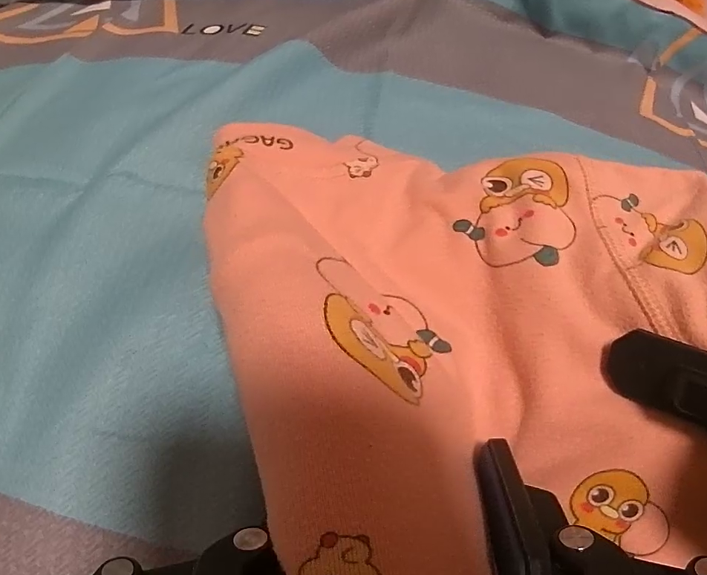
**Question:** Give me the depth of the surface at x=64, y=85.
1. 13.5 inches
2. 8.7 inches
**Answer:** 2

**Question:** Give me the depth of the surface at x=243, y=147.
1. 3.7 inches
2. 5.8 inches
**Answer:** 2

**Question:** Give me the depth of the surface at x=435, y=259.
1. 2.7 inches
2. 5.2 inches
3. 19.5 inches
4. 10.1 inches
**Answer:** 2

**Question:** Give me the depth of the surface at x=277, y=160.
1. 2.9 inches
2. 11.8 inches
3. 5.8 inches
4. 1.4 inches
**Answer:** 3

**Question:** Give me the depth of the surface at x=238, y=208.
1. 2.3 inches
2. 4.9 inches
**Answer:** 2

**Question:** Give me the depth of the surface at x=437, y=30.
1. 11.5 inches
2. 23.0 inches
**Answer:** 1

